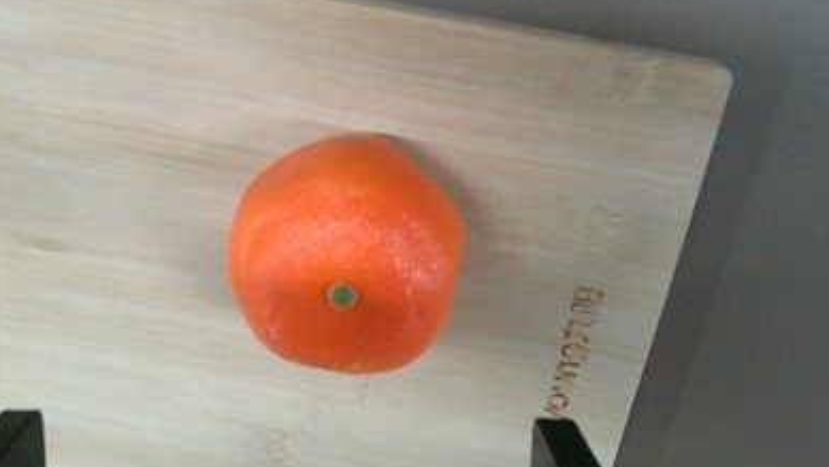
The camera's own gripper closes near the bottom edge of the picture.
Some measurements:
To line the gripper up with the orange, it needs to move 1 centimeter right.
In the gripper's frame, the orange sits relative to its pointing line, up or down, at 3 centimeters up.
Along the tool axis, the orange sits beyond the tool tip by 8 centimeters.
